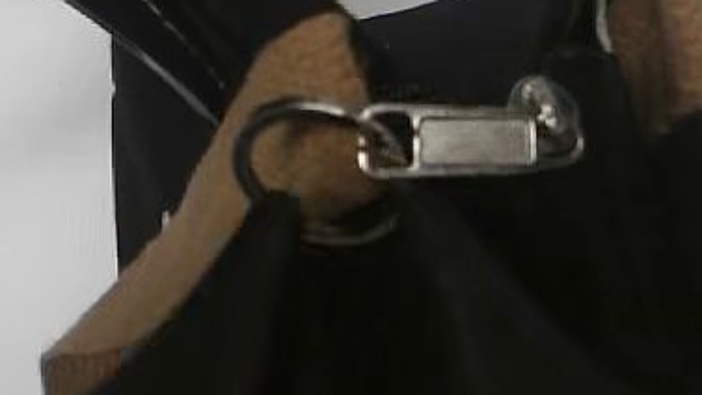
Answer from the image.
Input: Shift the hand to face the zipper near [464, 142]: how much over and up or down in centimeters?
Output: It needs 1.4cm to the right and 1.9cm up.
